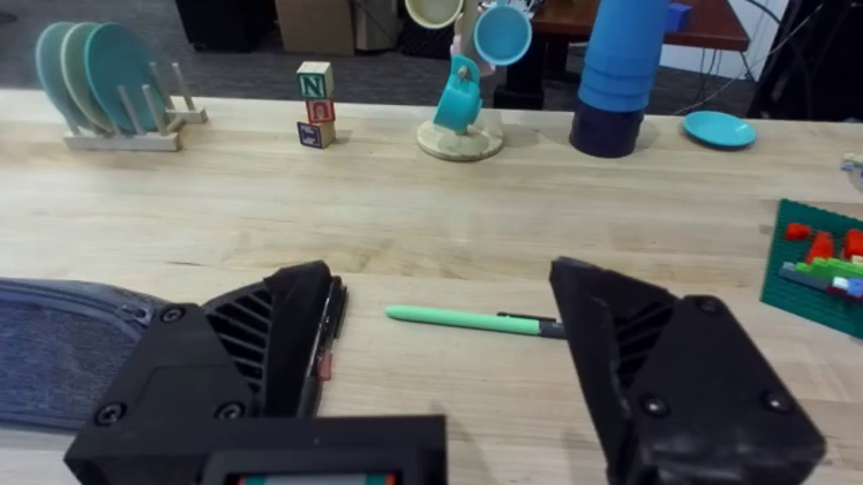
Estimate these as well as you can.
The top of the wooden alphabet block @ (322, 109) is 5.3 centimeters above the tabletop.
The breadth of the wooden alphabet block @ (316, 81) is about 3.7 centimeters.
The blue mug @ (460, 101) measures 3.8 centimeters across.
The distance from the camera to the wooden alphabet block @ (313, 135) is 54.8 centimeters.
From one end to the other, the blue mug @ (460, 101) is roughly 7.0 centimeters.
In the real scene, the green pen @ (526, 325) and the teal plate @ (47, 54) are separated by 53.6 centimeters, point to point.
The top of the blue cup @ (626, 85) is 8.9 centimeters above the tabletop.
